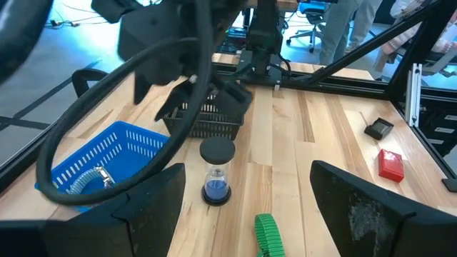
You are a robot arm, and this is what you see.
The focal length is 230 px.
Along the camera's viewing axis, the blue basket at pixel x=121, y=150 is 410 millimetres out.
The forward offset of the black basket at pixel x=215, y=124 from the gripper's fingertips along the approach axis is 305 millimetres.
The sand timer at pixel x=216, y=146 sits 194 millimetres from the gripper's fingertips.
The off-center distance of the blue basket at pixel x=121, y=150 from the gripper centerline is 204 millimetres left.
To line up with the black basket at pixel x=215, y=124, the gripper must shift left.
